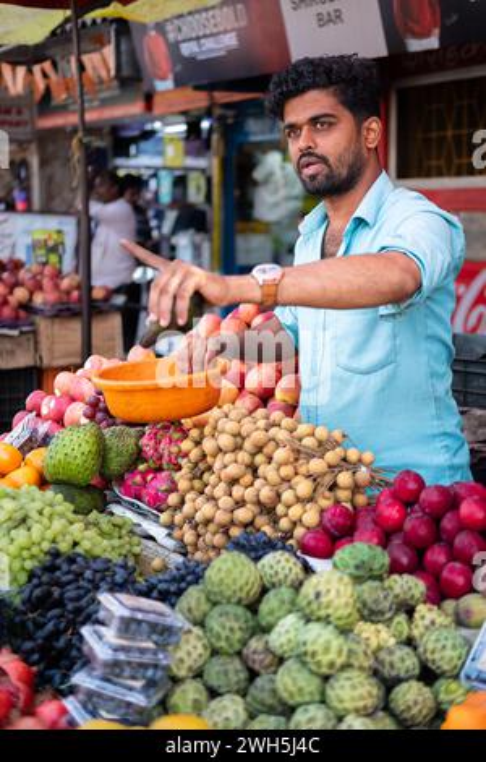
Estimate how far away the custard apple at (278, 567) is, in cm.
191.7
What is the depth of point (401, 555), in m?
2.129
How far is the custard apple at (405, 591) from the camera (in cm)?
190.3
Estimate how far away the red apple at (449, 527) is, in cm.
217.0
